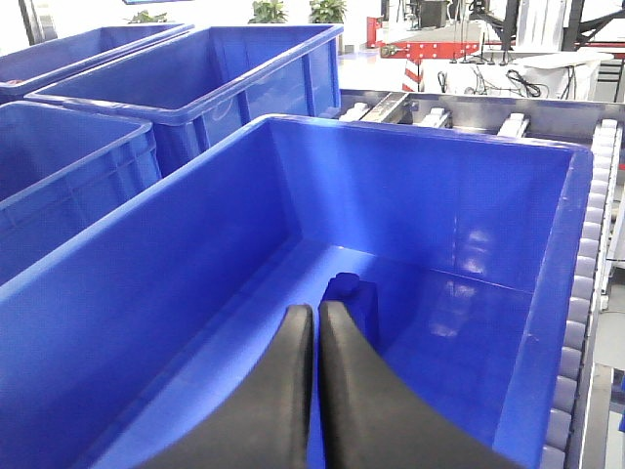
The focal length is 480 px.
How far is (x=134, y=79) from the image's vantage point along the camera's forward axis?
953mm

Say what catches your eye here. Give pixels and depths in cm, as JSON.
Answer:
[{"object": "blue block", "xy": [354, 298], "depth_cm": 42.7}, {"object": "blue tub", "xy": [547, 294], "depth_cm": 28.1}]

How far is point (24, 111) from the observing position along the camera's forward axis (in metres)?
0.756

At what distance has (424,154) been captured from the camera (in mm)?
490

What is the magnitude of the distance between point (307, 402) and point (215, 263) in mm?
450

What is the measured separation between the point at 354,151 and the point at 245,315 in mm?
216

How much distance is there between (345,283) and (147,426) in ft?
0.698

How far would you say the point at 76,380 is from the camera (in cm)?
39.8

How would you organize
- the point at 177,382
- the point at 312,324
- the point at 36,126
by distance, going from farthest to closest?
the point at 36,126 > the point at 177,382 > the point at 312,324

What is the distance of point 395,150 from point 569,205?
192 mm

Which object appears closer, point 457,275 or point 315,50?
point 457,275

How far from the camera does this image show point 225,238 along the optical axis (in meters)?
0.530

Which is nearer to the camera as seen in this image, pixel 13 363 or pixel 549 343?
pixel 549 343

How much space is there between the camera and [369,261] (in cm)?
58.6

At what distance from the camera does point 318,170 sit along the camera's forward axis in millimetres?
568

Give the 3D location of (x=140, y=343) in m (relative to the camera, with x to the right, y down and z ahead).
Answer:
(-0.159, 0.116, 0.450)

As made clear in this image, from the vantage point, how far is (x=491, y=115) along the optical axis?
0.953m

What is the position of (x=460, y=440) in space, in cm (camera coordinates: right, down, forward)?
(2.1, 3.1, 6.8)
